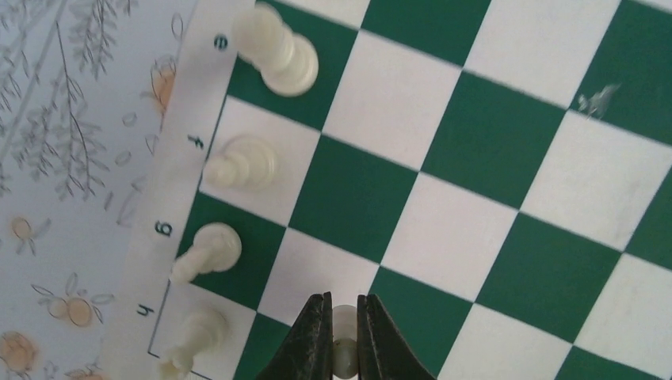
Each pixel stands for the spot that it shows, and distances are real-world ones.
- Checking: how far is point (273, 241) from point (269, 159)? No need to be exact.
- 3 centimeters
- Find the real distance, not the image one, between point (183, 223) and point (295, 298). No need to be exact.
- 5 centimeters
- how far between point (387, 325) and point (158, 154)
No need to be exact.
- 11 centimeters
